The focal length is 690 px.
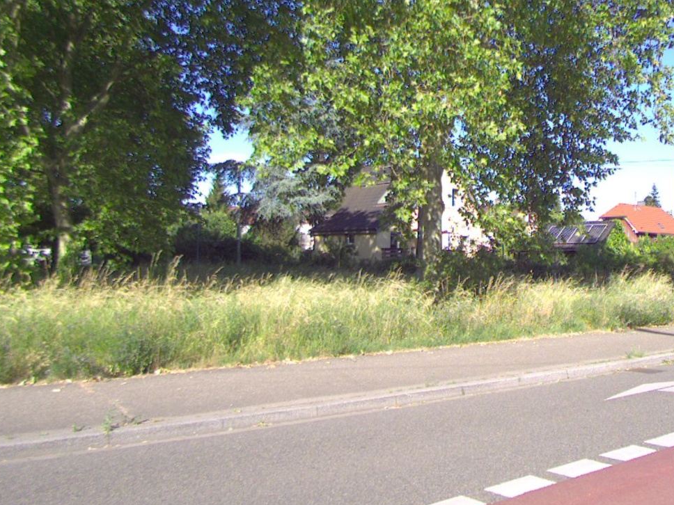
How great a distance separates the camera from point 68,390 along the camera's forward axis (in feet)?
25.2

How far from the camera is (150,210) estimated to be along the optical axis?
65.6ft

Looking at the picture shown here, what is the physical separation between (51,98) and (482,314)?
17.6m

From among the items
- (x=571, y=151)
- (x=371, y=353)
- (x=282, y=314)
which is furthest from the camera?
(x=571, y=151)

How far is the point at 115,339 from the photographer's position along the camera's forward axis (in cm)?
889

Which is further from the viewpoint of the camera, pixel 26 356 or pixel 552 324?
pixel 552 324

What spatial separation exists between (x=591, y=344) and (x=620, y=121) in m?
6.97

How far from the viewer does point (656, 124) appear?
15647 millimetres

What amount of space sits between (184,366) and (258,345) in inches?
44.8

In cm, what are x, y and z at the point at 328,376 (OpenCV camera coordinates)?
(-9, 146, 849)

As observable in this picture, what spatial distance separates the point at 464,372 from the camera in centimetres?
879

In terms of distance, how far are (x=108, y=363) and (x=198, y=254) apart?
3993 centimetres

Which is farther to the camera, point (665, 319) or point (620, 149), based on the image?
point (620, 149)

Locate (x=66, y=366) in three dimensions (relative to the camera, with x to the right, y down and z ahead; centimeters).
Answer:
(-305, 126, 837)

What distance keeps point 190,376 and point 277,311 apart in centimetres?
217

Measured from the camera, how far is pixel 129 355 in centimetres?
857

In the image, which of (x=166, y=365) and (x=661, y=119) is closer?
(x=166, y=365)

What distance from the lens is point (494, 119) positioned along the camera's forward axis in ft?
37.3

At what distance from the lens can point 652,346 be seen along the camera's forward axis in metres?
11.1

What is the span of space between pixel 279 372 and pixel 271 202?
4222 centimetres

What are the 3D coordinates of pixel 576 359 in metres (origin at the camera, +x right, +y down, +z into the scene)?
(3.54, 1.53, 9.83)

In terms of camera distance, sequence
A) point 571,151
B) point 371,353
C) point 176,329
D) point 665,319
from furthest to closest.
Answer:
point 571,151 → point 665,319 → point 371,353 → point 176,329

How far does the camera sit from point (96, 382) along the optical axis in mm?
8148
